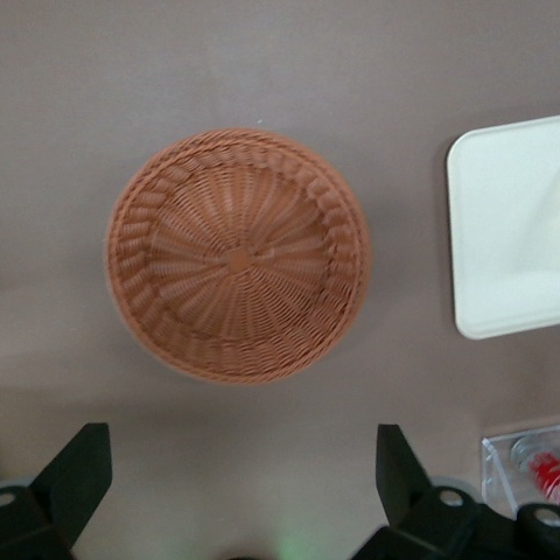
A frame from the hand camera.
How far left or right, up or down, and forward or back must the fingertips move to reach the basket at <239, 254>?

left 3.5 centimeters, then up 2.6 centimeters, then forward 38.7 centimeters

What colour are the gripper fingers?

black

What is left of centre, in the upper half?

a round woven basket

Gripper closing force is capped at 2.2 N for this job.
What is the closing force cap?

2.2 N

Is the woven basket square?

No, the woven basket is round.

